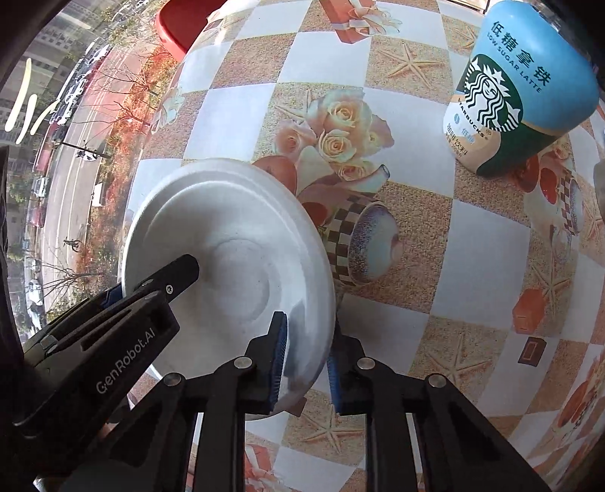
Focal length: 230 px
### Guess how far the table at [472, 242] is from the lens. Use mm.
98 mm

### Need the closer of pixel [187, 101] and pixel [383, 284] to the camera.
Pixel [383, 284]

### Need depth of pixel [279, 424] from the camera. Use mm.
125 mm

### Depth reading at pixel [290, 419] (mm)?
123 mm

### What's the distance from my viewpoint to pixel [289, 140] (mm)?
121 mm

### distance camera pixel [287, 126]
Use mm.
121 mm

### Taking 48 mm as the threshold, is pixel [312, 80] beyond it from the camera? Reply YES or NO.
YES

